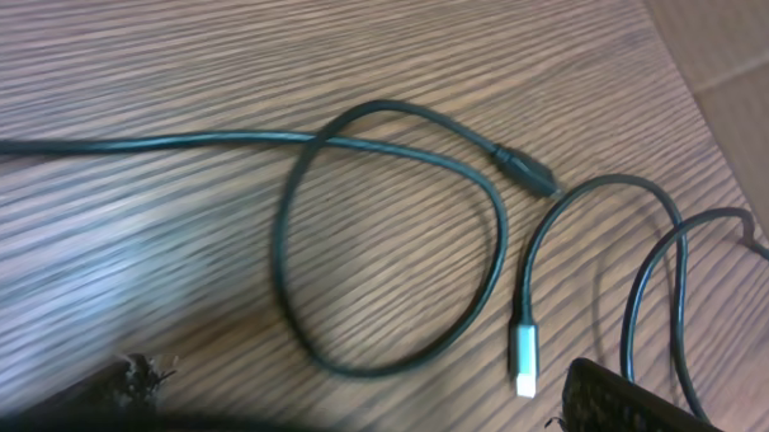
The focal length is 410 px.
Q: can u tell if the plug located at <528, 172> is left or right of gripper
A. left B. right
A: B
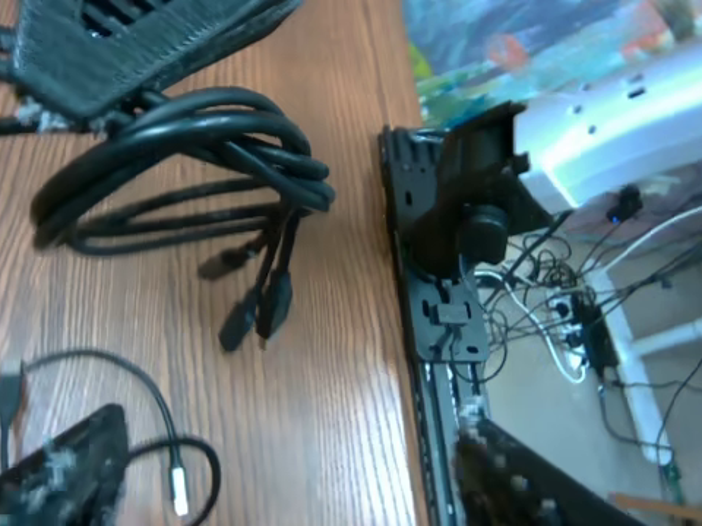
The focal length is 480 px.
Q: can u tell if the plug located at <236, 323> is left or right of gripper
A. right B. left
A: B
